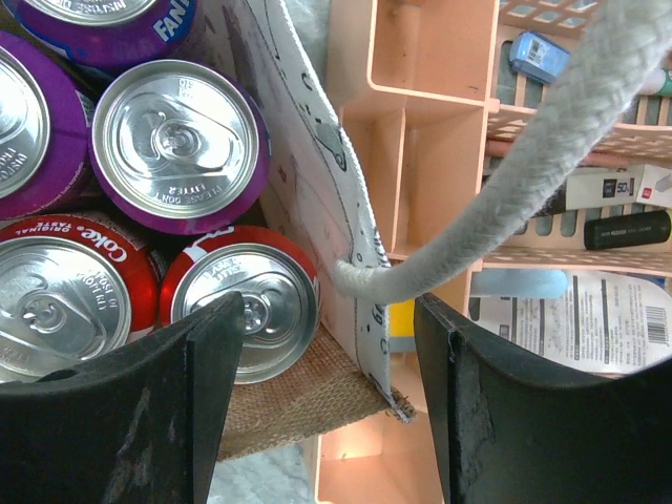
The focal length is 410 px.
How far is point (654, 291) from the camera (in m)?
0.30
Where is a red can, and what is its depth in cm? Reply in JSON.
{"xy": [253, 261], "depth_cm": 14.8}
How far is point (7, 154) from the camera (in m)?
0.13
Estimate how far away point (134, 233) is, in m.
0.16
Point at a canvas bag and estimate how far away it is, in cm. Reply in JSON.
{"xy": [316, 198], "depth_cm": 15.1}
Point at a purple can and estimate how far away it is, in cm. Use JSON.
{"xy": [181, 149], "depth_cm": 14.4}
